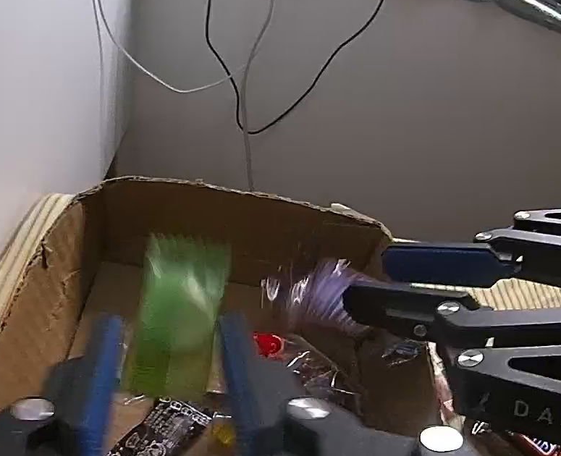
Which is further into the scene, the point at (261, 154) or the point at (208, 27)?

point at (261, 154)

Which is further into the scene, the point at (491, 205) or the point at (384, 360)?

point at (491, 205)

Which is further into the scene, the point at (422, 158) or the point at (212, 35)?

point at (422, 158)

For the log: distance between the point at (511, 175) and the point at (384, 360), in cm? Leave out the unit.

63.5

